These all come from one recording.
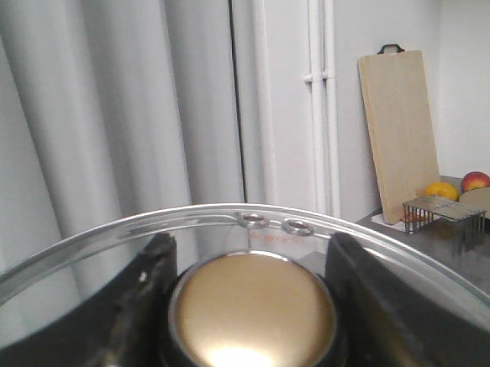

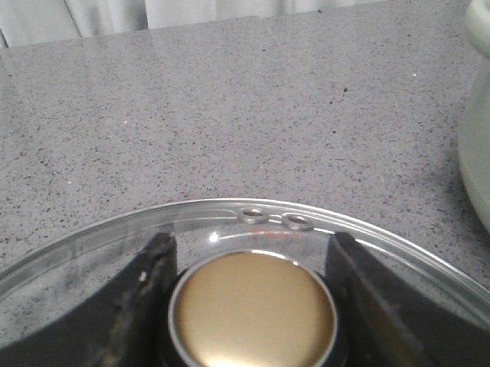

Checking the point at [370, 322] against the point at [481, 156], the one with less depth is the point at [370, 322].
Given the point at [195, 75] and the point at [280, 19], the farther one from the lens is the point at [280, 19].
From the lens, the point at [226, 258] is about 11 centimeters away.
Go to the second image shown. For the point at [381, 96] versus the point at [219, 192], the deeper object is the point at [381, 96].
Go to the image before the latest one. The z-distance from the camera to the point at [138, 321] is 8 centimeters.
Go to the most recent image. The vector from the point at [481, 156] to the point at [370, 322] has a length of 14 centimeters.
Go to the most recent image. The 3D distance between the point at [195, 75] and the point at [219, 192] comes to 17 centimeters.
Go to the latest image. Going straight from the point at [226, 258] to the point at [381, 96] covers 27 centimeters.
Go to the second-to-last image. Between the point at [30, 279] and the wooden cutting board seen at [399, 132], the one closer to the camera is the point at [30, 279].
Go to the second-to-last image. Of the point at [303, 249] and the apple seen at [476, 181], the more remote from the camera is the apple seen at [476, 181].
